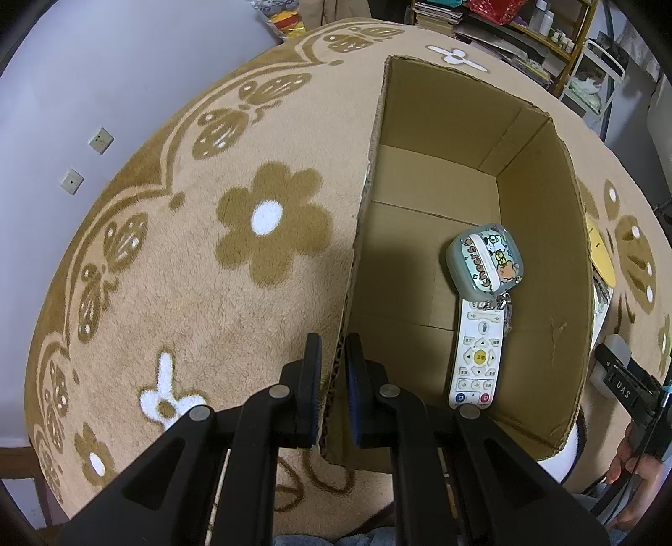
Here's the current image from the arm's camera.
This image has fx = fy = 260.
depth order the spot at x=303, y=158 vs the spot at x=532, y=307 - farther ... the spot at x=303, y=158
farther object (the spot at x=316, y=287 | the spot at x=150, y=114) ... the spot at x=150, y=114
the spot at x=494, y=309 to the spot at x=150, y=114 dist ... 21 inches
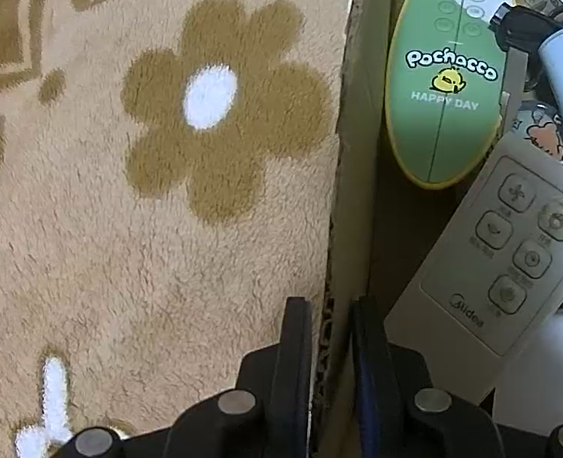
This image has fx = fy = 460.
depth order the spot at x=545, y=172 vs the spot at x=555, y=443 - farther ... the spot at x=545, y=172
the spot at x=431, y=4 to the spot at x=167, y=368 dist ... 8 inches
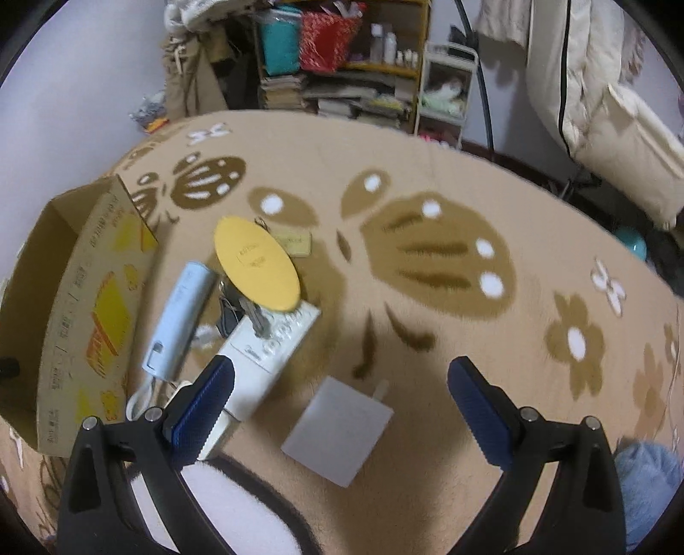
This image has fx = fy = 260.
depth order the spot at x=323, y=338 vs the spot at x=407, y=445 - farther ... the spot at x=323, y=338
the spot at x=323, y=338 to the spot at x=263, y=295 dist ... 2 inches
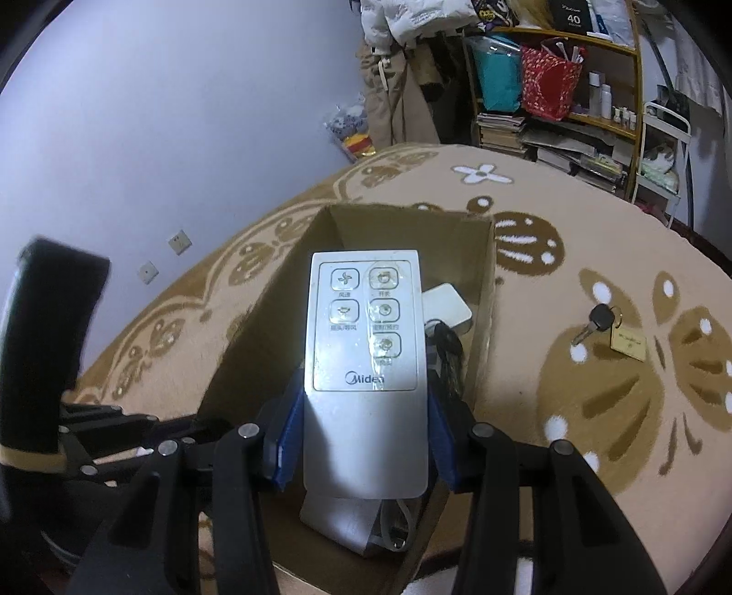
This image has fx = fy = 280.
depth order the spot at x=418, y=280 vs the spot at x=530, y=206 - farther ... the spot at x=530, y=206
the spot at x=416, y=367 to the spot at x=530, y=206 dist ... 14 inches
